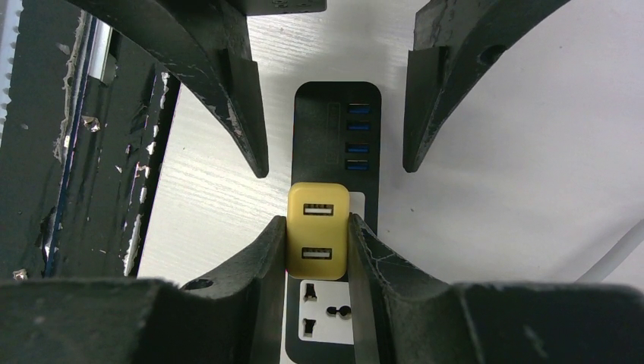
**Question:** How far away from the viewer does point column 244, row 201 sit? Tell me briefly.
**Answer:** The camera is separated from point column 244, row 201 by 224 mm.

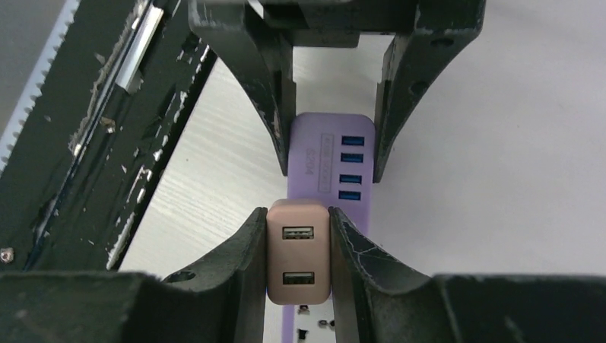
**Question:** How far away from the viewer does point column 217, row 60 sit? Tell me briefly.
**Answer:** The camera is separated from point column 217, row 60 by 256 mm.

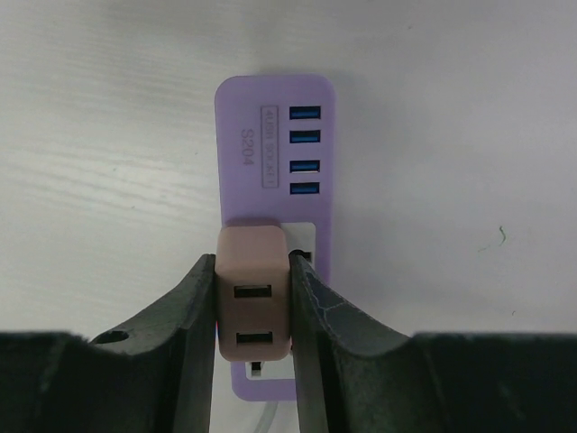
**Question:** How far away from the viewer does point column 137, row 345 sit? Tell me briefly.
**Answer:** The camera is separated from point column 137, row 345 by 66 mm.

